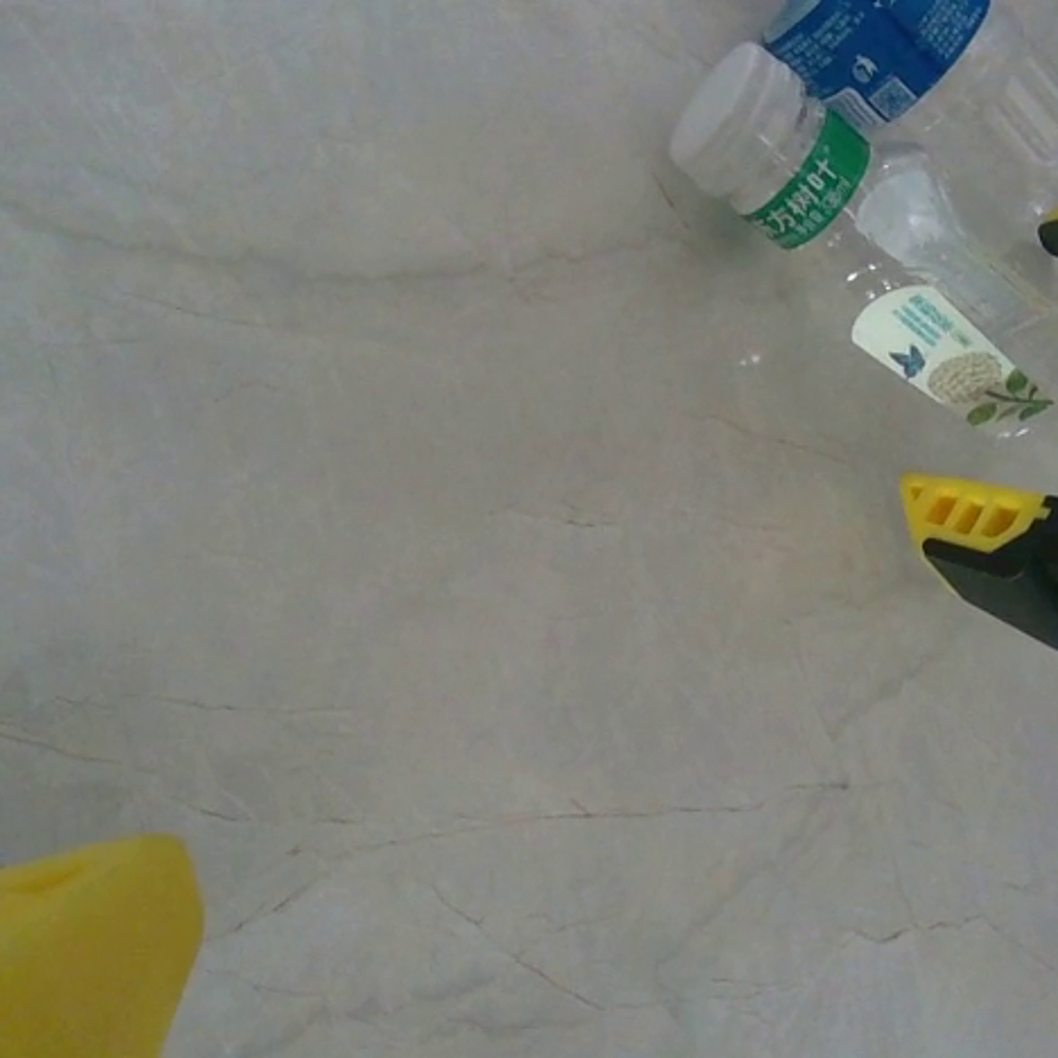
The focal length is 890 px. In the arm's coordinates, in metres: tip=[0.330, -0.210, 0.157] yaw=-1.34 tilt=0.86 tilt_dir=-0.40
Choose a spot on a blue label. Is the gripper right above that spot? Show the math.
Blue label: at (869, 57)
Spot straight below the gripper: (301, 803)
Gap right in the picture ≈ 0.149 m
Gap up in the picture ≈ 0.230 m
Picture right, in the arm's axes = (cos(yaw), sin(yaw)) = (cos(-1.34), sin(-1.34)) = (0.229, -0.973)
Picture up, in the arm's axes = (-sin(yaw), cos(yaw)) = (0.973, 0.229)
Move = gap right * picture right + gap up * picture up = 0.149 * (0.229, -0.973) + 0.230 * (0.973, 0.229) = (0.258, -0.092) m
New position = tip + move = (0.330, -0.210) + (0.258, -0.092) = (0.588, -0.302) m
Length of the move = sqrt(0.258^2 + (-0.092)^2) = 0.274 m
Lined up (within 0.02 m)? 0.274 >= 0.02, so no
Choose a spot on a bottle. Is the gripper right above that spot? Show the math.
Bottle: at (925, 304)
Spot straight below the gripper: (301, 803)
Gap right in the picture ≈ 0.164 m
Gap up in the picture ≈ 0.145 m
Picture right, in the arm's axes = (cos(yaw), sin(yaw)) = (cos(-1.34), sin(-1.34)) = (0.229, -0.973)
Picture up, in the arm's axes = (-sin(yaw), cos(yaw)) = (0.973, 0.229)
Move = gap right * picture right + gap up * picture up = 0.164 * (0.229, -0.973) + 0.145 * (0.973, 0.229) = (0.179, -0.126) m
New position = tip + move = (0.330, -0.210) + (0.179, -0.126) = (0.509, -0.336) m
Length of the move = sqrt(0.179^2 + (-0.126)^2) = 0.219 m
Lined up (within 0.02 m)? 0.219 >= 0.02, so no
